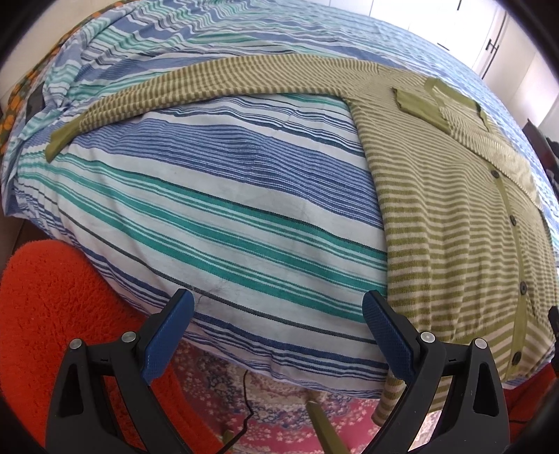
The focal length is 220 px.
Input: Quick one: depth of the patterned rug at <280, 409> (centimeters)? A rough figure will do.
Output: Approximately 43 cm.
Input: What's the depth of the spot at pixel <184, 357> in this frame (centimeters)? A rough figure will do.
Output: Approximately 48 cm.
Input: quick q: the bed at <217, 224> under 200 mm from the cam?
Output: Yes.
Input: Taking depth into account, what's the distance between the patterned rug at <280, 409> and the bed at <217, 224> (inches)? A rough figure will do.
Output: Approximately 22 in.
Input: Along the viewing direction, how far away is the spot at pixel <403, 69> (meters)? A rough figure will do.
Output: Approximately 0.30 m.
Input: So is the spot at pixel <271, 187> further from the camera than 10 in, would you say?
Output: No.
